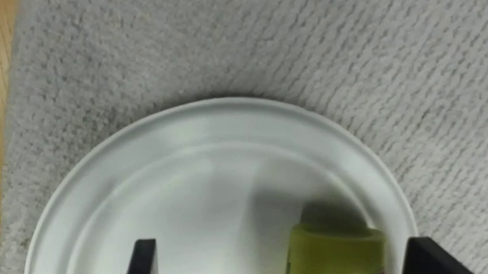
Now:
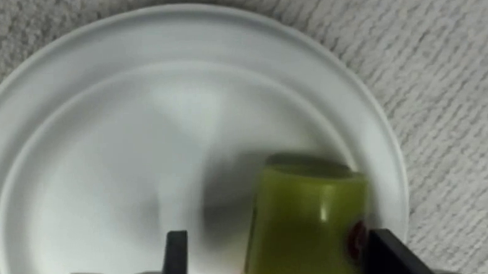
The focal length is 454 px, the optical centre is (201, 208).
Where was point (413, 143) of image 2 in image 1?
[422, 202]
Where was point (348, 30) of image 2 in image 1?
[362, 111]
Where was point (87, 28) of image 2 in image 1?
[149, 118]
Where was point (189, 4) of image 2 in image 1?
[231, 97]
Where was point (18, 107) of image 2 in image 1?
[90, 183]
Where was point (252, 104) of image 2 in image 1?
[284, 174]
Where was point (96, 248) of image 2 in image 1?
out of view
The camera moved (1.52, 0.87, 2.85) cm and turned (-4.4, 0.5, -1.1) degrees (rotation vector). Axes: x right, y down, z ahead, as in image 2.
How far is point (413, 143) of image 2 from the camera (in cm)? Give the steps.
Same point in image 1: (422, 202)
Lens distortion: small
With the camera's turn undone = (422, 202) rotated by (4.4, -0.5, 1.1) degrees = (418, 171)
Shift in y = 171 − 143 = 28 px
Pixels from centre = 171 − 208 = -37 px
Depth = (focal length × move down − pixels from centre × move ahead) ÷ shift = (454 × 0.87 − (-37) × 2.85) ÷ 28 = (394.98 − (-105.45)) ÷ 28 = 500.43 ÷ 28 = 17.9 cm
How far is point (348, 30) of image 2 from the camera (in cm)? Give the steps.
Same point in image 1: (362, 111)
Lens distortion: small
With the camera's turn undone = (362, 111) rotated by (4.4, -0.5, 1.1) degrees = (363, 77)
Shift in y = 77 − 30 = 47 px
Pixels from centre = 77 − 208 = -131 px
Depth = (focal length × move down − pixels from centre × move ahead) ÷ shift = (454 × 0.87 − (-131) × 2.85) ÷ 47 = (394.98 − (-373.35)) ÷ 47 = 768.33 ÷ 47 = 16.3 cm
